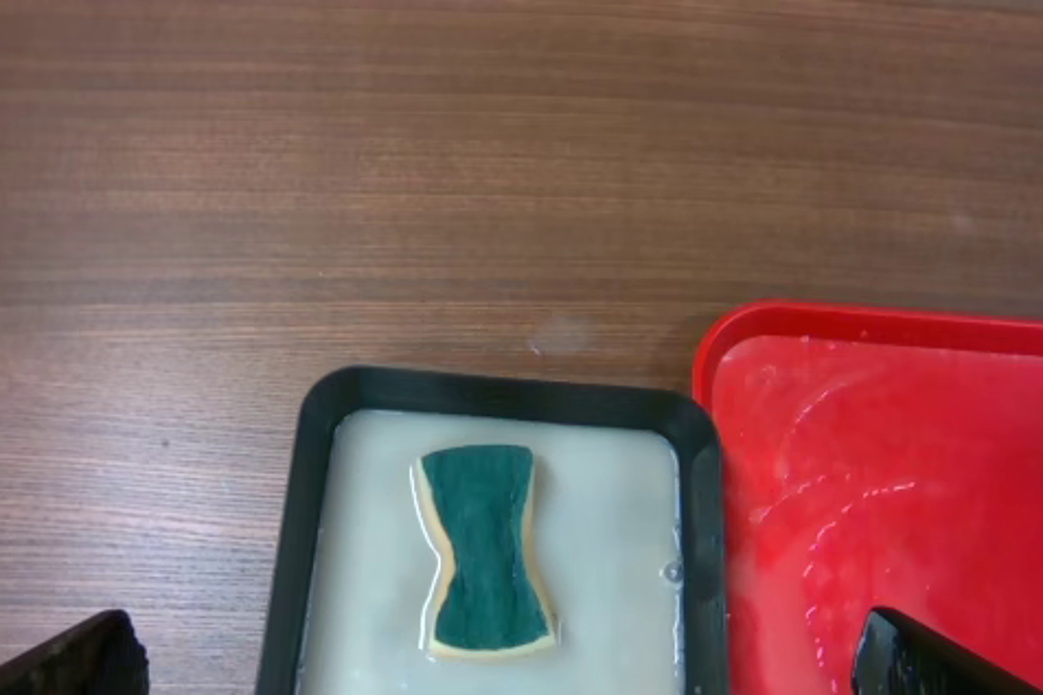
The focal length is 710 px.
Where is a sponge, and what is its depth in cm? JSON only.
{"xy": [487, 617], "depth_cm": 29.7}
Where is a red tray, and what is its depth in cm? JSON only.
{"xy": [965, 450], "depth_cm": 35.9}
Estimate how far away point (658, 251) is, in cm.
39.7
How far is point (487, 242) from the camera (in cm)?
39.5
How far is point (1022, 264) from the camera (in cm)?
40.2
